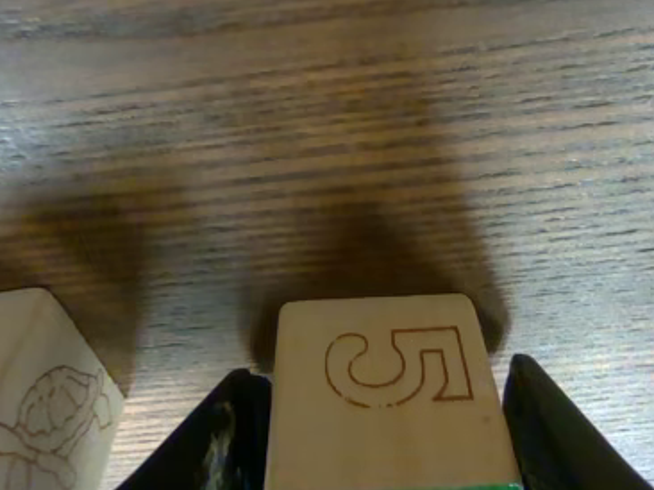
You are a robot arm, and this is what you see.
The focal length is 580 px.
Tell the distance of the fingers tips to the block near column 390, row 440. Answer in a sentence. The gap between the jaw tips and the block near column 390, row 440 is about 0.024 m.
